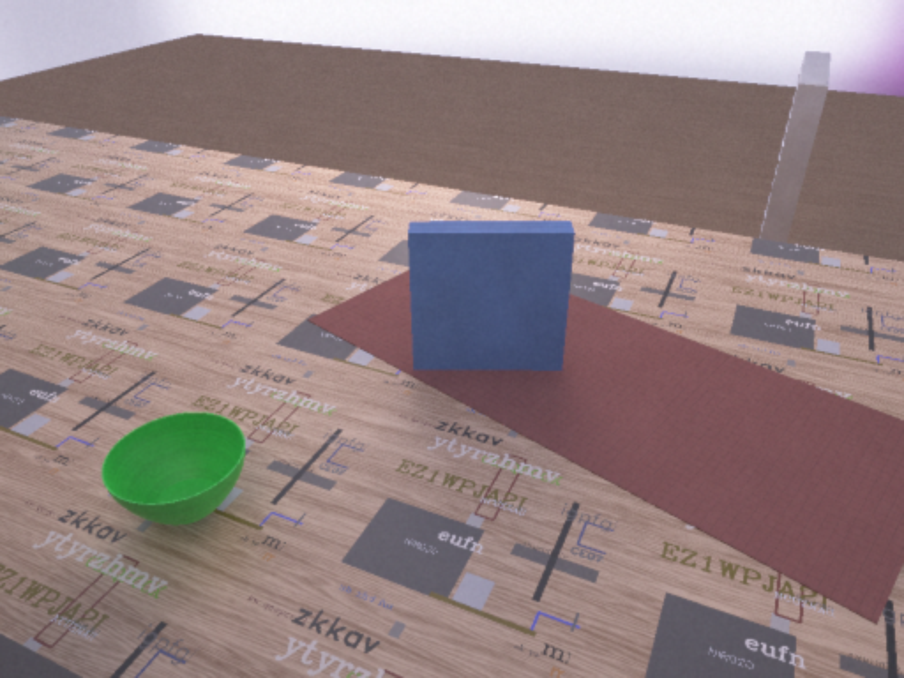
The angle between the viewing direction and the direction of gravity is 57 degrees.
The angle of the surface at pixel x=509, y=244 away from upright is 0 degrees.
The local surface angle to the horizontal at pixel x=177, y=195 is 0 degrees.
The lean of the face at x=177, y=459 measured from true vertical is 36 degrees.
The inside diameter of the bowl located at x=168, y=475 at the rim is 4 inches.
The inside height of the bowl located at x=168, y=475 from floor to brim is 2 inches.
